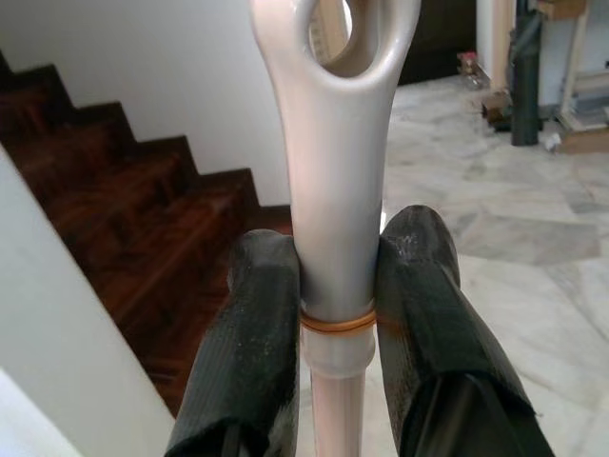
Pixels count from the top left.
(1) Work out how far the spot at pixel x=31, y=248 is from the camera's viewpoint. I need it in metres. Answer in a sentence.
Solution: The camera is 0.510 m from the spot at pixel x=31, y=248.
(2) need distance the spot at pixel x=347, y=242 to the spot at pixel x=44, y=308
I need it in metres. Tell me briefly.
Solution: About 0.577 m apart.
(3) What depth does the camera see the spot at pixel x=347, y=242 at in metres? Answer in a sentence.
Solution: It's 0.083 m away.
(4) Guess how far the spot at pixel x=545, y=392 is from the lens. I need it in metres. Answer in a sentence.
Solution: The spot at pixel x=545, y=392 sits about 0.914 m away.
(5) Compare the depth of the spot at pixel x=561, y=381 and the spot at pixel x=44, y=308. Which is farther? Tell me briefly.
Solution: The spot at pixel x=561, y=381.
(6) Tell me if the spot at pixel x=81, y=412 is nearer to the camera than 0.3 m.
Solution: no
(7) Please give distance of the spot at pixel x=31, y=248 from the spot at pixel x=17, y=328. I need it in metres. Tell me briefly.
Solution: Straight line: 0.103 m.
